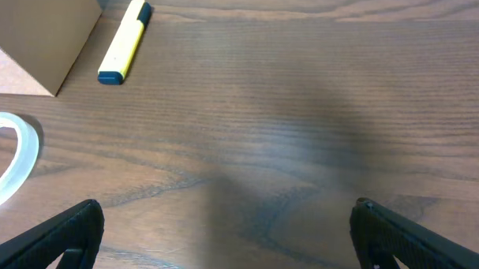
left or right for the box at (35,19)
left

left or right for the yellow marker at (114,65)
left

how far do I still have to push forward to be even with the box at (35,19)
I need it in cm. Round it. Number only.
16

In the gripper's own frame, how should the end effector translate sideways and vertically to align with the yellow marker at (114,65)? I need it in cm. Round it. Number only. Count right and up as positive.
(-11, 2)

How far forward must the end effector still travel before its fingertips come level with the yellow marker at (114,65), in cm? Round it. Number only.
18

